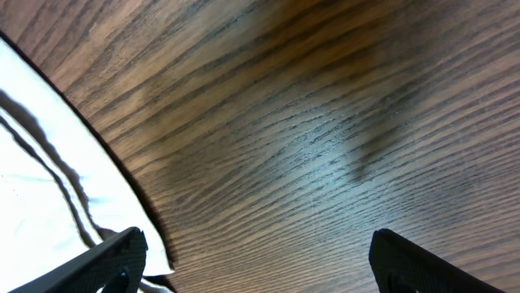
From the fingertips, how far forward (along the gripper axis) is the cloth seen at [69, 199]?
Answer: 0.04 meters forward.
Horizontally speaking, is the cloth seen at [69, 199] right of the tool tip? True or false?
Answer: false
